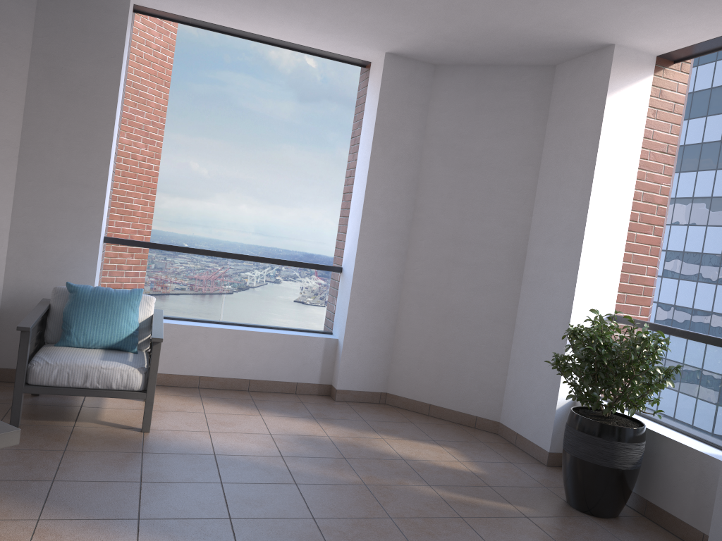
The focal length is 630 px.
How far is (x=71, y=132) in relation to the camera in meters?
4.42

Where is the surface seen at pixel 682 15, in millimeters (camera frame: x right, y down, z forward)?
(1842, -1466, 3585)

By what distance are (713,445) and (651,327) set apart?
0.80 m

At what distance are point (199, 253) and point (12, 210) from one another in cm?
137

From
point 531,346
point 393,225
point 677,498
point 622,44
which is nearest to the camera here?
point 677,498

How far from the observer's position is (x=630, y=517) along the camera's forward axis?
3608mm

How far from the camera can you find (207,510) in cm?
293

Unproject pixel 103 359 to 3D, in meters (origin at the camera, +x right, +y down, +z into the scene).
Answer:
(-1.58, 0.55, 3.83)

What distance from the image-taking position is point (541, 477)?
13.4 ft

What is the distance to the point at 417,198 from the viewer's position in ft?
17.3

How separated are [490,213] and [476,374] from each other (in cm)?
130

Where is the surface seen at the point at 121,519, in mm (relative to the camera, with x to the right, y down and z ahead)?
(-1045, 1088, 2730)

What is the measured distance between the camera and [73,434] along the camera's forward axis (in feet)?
11.9

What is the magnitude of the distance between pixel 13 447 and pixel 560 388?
11.0ft

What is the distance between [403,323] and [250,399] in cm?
140

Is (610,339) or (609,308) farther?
(609,308)

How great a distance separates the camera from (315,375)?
530 cm

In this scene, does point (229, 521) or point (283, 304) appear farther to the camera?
point (283, 304)

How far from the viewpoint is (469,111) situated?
16.7 ft

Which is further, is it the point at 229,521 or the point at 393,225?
the point at 393,225

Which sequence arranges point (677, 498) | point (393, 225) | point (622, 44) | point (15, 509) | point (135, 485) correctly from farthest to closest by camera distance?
point (393, 225), point (622, 44), point (677, 498), point (135, 485), point (15, 509)

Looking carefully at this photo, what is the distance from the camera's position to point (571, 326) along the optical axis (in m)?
3.85

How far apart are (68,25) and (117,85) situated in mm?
500
